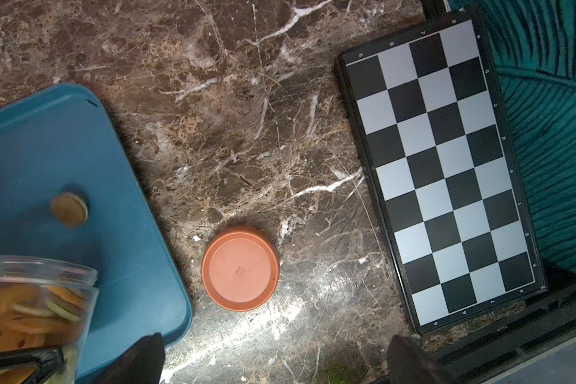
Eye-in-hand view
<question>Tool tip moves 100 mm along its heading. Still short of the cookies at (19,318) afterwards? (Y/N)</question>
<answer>N</answer>
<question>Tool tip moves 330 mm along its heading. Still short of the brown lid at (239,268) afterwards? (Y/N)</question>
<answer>N</answer>
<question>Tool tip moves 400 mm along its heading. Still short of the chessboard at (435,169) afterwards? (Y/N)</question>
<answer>N</answer>
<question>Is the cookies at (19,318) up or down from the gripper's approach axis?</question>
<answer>To aim directly at the cookies at (19,318), the end effector must shift, in its own frame, down.</answer>
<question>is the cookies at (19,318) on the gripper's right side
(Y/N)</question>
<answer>N</answer>
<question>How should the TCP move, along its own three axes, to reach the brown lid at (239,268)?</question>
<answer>Move the gripper 3.7 cm to the left, 7.1 cm down and 13.4 cm forward.</answer>
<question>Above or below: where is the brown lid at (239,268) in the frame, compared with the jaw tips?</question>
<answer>The brown lid at (239,268) appears above the jaw tips in the frame.</answer>
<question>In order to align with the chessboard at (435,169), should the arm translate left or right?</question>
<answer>Right, that's it.</answer>
